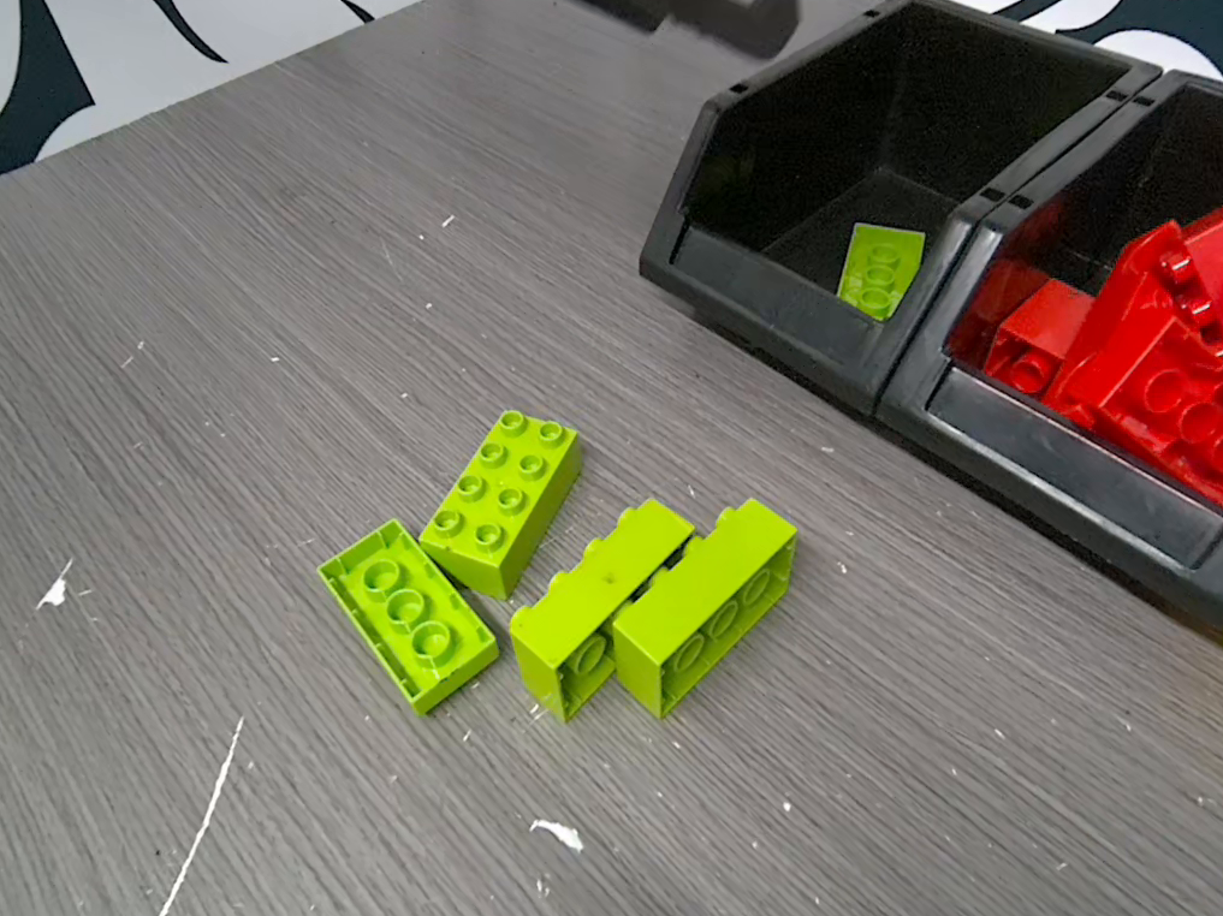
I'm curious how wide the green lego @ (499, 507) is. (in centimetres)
3.6 cm
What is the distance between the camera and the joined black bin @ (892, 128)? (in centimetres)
41.4 cm
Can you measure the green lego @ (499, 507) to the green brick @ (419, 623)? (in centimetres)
4.6 cm
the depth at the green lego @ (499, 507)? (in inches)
11.1 in
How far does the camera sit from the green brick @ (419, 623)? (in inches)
10.5 in
